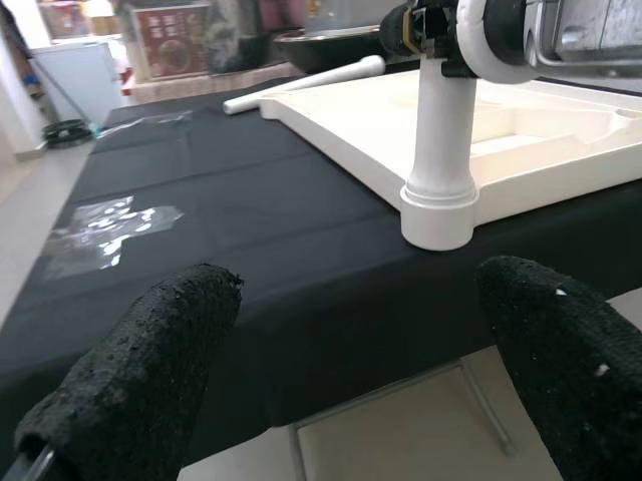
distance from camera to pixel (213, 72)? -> around 125 centimeters
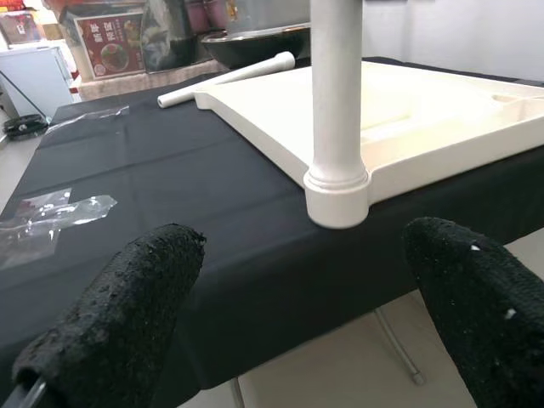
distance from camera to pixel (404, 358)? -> around 83 centimeters
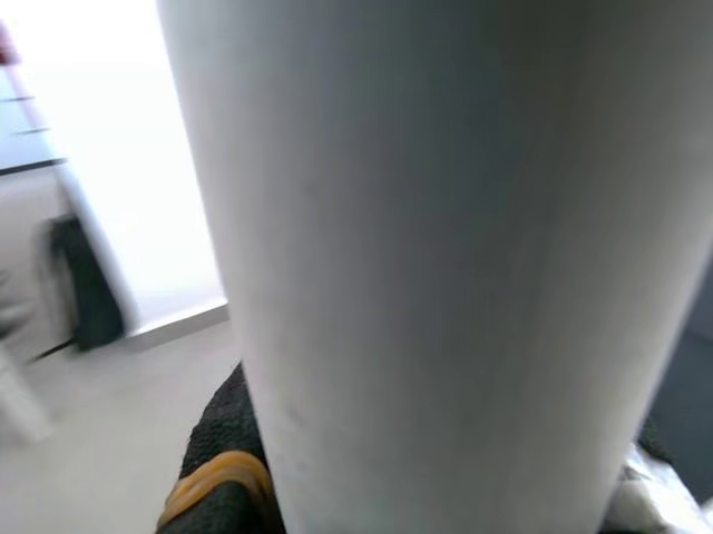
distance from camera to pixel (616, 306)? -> around 5 centimeters
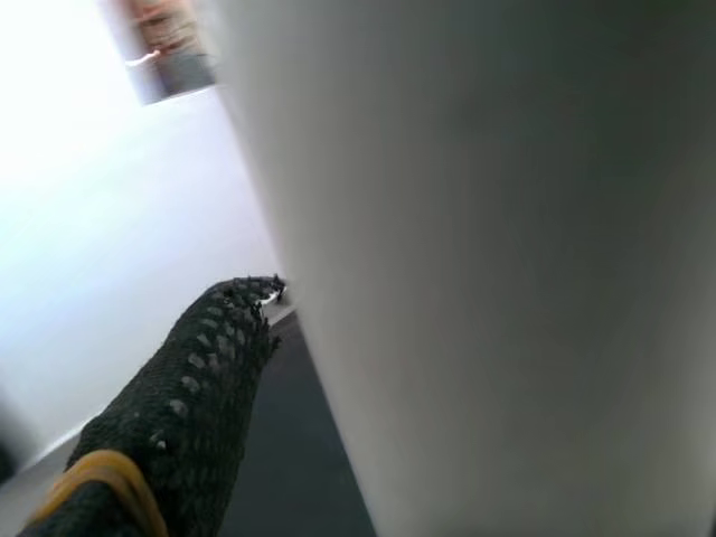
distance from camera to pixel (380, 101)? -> around 4 centimeters
